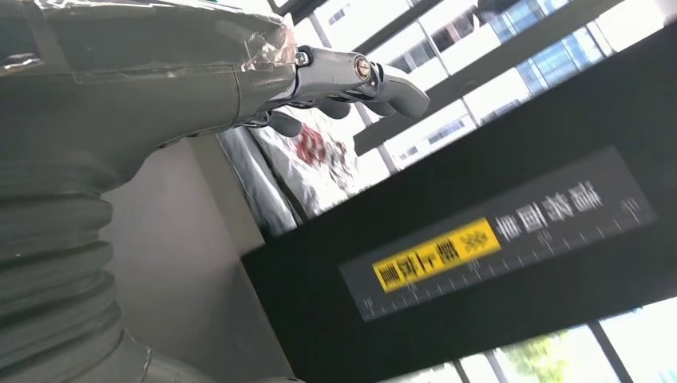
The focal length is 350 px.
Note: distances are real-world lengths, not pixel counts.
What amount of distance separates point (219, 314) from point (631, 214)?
294 mm

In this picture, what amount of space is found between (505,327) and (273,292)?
0.19 meters

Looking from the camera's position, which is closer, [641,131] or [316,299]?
[641,131]

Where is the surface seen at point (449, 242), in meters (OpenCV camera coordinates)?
(0.079, 0.035, 0.247)

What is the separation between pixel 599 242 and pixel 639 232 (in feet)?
0.07

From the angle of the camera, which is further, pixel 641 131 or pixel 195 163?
pixel 195 163

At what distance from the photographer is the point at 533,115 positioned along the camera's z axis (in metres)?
0.22

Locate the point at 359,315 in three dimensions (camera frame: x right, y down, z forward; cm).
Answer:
(1.6, 10.0, 28.2)

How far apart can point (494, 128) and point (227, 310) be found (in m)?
0.25

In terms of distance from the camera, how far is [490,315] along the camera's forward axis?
240mm

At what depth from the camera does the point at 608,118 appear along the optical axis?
204 mm

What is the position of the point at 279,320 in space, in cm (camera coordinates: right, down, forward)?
(-5.6, 11.6, 31.4)

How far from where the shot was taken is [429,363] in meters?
0.26

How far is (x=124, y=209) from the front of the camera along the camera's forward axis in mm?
248

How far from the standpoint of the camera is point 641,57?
196 mm

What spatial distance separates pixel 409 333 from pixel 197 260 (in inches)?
7.12

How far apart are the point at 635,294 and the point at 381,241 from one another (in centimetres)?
16.2

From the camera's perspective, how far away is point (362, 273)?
0.28 metres

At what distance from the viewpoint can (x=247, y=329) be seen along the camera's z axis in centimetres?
29.5

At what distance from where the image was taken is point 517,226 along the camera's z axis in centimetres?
22.8
